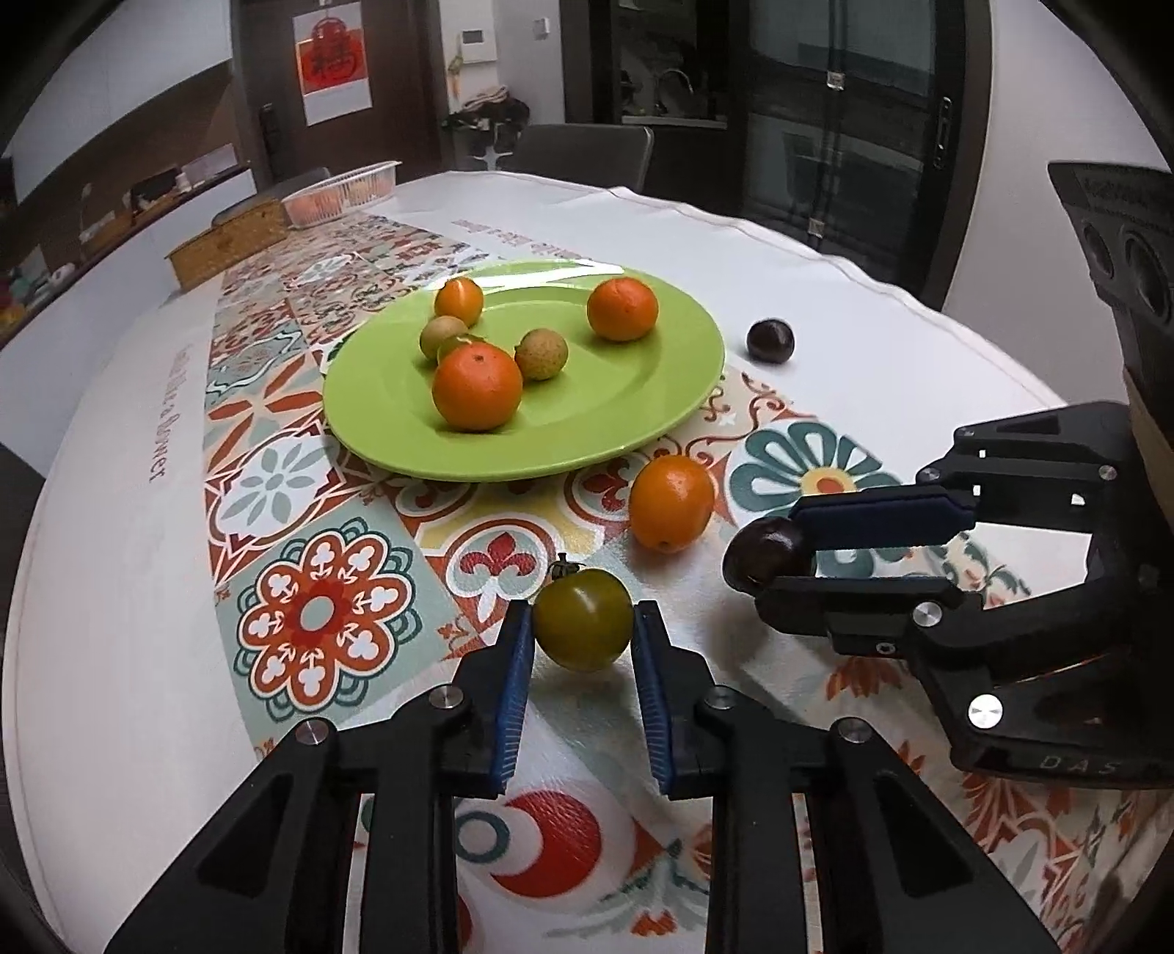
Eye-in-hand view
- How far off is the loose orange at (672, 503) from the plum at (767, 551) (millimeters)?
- It comes to 38 millimeters.
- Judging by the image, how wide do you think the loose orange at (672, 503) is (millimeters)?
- 29 millimeters, roughly.
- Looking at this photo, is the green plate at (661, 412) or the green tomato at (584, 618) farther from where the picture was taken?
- That's the green plate.
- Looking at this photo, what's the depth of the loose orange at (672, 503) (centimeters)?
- Maybe 14.7 centimeters.
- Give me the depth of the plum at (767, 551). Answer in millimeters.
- It's 119 millimeters away.
